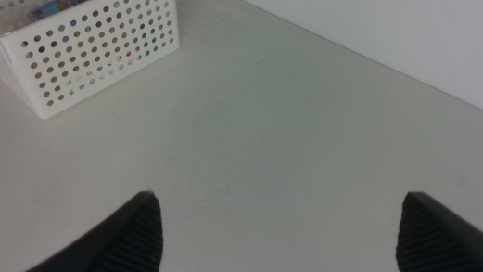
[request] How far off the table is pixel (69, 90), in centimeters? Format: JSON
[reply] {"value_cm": 3.4}
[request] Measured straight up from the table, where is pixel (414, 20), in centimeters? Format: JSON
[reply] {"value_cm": 9.3}
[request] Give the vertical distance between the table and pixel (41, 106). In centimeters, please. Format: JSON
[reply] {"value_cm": 3.2}
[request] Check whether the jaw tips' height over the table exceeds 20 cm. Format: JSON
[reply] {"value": true}
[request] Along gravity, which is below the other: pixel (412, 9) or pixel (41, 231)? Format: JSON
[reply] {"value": "pixel (41, 231)"}
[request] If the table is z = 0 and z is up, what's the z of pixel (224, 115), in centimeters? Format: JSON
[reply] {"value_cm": 0.0}
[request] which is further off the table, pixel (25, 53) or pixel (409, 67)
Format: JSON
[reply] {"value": "pixel (25, 53)"}
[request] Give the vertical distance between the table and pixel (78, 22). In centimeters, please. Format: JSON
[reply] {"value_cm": 12.6}
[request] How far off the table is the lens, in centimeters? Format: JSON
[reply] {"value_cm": 41.2}
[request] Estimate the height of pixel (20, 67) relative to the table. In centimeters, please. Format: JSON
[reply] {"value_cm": 10.4}
